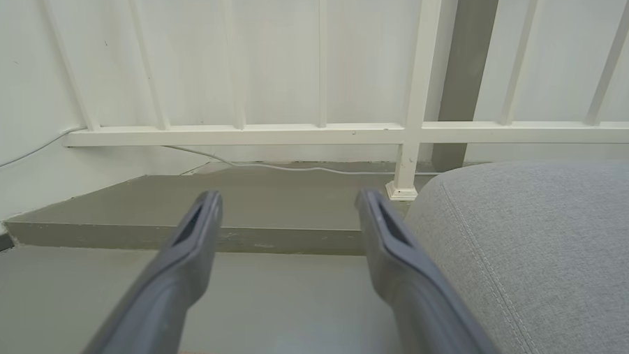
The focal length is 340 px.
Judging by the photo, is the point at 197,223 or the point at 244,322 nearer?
the point at 197,223

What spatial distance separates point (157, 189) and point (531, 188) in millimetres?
865

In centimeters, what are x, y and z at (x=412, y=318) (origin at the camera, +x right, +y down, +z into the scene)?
(2.0, 3.0, 7.4)

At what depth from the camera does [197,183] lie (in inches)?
37.45

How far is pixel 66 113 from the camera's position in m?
0.794

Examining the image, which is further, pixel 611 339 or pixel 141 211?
pixel 141 211

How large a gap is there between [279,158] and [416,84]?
1.582ft

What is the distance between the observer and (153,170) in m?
1.016

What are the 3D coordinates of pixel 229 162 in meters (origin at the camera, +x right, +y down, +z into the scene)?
(-0.268, -0.047, 1.065)

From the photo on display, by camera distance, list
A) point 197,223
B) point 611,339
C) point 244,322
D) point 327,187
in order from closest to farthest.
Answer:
point 197,223
point 611,339
point 244,322
point 327,187

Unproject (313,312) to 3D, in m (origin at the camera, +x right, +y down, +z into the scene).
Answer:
(-0.001, 0.260, 0.664)

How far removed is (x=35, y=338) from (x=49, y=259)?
24.1 cm

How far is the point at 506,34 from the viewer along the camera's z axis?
0.886 m

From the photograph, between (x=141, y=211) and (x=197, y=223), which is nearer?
(x=197, y=223)

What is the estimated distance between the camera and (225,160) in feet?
3.500

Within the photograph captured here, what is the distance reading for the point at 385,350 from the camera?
60.0 centimetres

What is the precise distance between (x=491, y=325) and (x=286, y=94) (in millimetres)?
842

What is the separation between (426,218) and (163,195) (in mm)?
707

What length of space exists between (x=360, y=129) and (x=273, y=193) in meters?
0.284

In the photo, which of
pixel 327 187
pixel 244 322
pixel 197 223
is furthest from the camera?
pixel 327 187

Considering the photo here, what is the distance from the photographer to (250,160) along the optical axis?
1074 millimetres

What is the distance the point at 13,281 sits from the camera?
0.707 meters

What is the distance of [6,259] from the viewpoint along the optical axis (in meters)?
0.768
